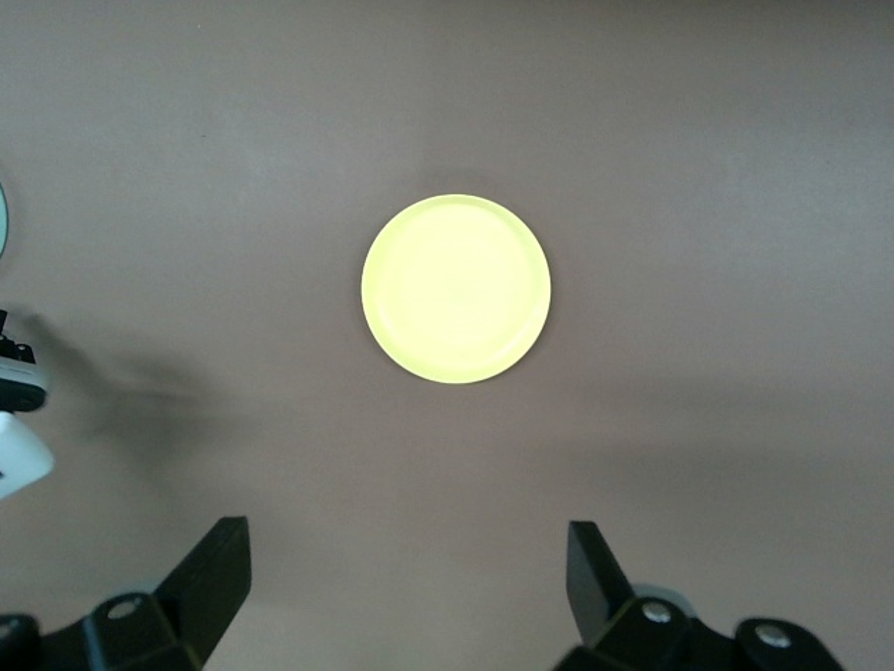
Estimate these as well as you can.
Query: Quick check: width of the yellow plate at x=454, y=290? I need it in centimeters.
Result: 18.5 cm
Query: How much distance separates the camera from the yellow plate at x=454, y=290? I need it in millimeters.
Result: 543 mm
